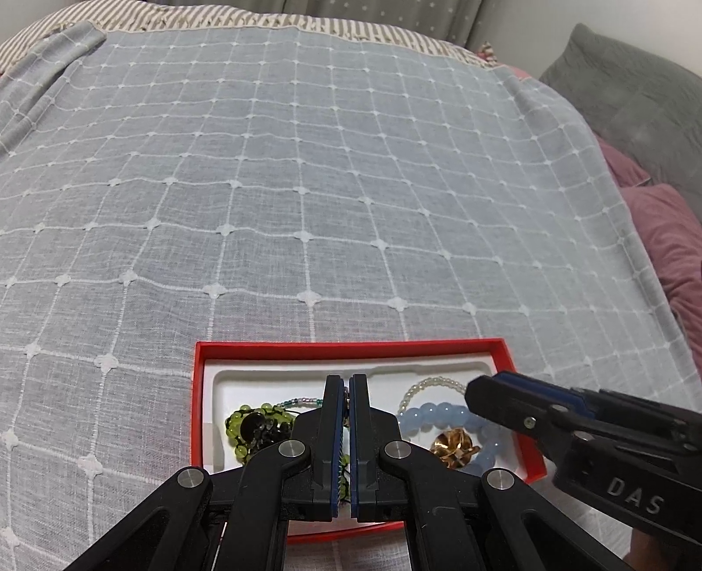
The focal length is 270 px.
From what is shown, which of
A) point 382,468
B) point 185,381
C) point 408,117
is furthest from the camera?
point 408,117

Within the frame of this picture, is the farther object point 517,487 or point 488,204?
point 488,204

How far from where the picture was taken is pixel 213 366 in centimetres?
14.6

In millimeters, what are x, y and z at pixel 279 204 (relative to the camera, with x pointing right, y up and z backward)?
(-72, 89, -306)

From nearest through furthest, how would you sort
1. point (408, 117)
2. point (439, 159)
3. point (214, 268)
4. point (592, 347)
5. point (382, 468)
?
point (382, 468) < point (214, 268) < point (592, 347) < point (439, 159) < point (408, 117)

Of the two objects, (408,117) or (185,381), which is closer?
(185,381)

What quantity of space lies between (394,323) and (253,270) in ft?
0.387

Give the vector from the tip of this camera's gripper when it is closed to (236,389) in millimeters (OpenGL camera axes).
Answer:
(-57, -12, -17)

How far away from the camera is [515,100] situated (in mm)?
587

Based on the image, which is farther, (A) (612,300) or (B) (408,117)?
(B) (408,117)

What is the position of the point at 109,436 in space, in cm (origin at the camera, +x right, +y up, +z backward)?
(-14.5, -8.4, -13.8)

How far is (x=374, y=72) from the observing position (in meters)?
0.555

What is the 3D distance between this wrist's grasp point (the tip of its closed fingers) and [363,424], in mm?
41

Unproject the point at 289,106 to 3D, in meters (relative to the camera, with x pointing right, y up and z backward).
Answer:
(-0.106, 0.322, -0.479)

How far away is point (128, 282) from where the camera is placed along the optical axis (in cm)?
20.6

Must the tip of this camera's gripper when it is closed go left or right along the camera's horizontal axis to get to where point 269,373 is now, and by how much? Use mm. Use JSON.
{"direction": "left", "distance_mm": 41}

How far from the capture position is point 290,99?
0.491m

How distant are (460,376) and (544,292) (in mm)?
219

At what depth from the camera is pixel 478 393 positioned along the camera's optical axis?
0.139 metres

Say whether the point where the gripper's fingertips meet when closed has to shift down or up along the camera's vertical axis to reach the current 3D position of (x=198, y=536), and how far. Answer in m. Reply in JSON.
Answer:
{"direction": "down", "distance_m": 0.019}

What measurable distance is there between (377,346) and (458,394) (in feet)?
0.209

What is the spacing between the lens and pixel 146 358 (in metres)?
0.177

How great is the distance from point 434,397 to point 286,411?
8.4cm

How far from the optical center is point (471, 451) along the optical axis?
15.2 centimetres

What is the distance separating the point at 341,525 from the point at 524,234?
42.0cm

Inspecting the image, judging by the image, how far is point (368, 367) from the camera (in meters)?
0.171

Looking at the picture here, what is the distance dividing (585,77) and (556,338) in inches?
53.36
